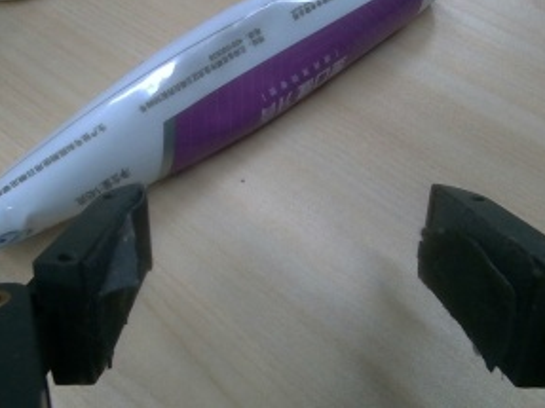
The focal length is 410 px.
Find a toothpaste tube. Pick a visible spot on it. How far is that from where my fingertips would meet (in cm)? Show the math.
Where the fingertips would meet: at (280, 211), depth ~ 11.2 cm
Toothpaste tube: at (225, 80), depth ~ 12.6 cm
Ahead = object depth - fingertip depth = 12.6 - 11.2 = 1.4 cm
Right of the fingertips ~ -1.6 cm
Down from the fingertips ~ -3.9 cm
Distance = sqrt(ahead**2 + right**2 + down**2) = sqrt(1.4**2 + (-1.6)**2 + (-3.9)**2) = 4.4 cm
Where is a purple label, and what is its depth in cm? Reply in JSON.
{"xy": [232, 111], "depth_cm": 12.9}
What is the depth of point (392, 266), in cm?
12.4
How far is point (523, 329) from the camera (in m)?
0.067
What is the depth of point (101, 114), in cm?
11.4
